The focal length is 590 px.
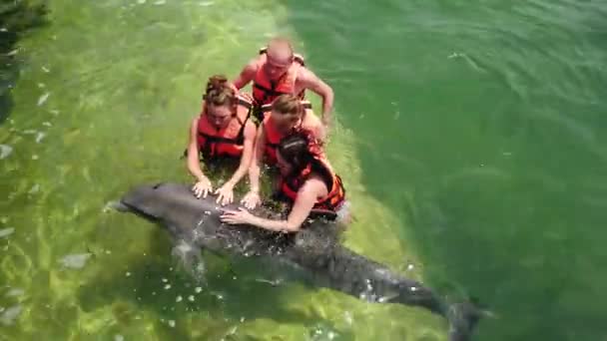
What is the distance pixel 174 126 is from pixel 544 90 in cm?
597

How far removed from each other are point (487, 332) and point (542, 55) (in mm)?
5743

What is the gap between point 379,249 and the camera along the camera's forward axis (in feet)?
24.1

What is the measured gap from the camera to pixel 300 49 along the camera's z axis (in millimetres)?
10617

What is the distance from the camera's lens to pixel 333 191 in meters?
6.55

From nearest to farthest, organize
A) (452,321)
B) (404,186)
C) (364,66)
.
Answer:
1. (452,321)
2. (404,186)
3. (364,66)

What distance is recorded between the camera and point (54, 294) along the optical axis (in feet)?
22.1

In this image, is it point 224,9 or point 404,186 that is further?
point 224,9

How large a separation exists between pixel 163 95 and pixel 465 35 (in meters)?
5.46

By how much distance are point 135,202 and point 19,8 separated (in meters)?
7.30

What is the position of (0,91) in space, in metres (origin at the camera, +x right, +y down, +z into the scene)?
(-4.92, -1.29, 9.55)

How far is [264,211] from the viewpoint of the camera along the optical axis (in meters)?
6.42

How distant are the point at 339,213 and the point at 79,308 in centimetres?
314

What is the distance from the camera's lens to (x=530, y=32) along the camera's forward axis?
1071 cm

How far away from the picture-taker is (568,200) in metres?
8.01

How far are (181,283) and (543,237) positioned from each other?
461 centimetres

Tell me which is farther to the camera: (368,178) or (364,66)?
(364,66)

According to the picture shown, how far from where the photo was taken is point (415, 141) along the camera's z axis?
29.0ft

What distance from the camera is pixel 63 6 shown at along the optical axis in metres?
11.6

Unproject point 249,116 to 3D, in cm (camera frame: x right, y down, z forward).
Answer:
(-66, -66, 709)

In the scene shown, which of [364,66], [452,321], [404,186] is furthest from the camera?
[364,66]

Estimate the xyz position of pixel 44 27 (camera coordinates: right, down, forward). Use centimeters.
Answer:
(-484, -268, 1098)

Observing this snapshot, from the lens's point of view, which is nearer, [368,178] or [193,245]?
[193,245]
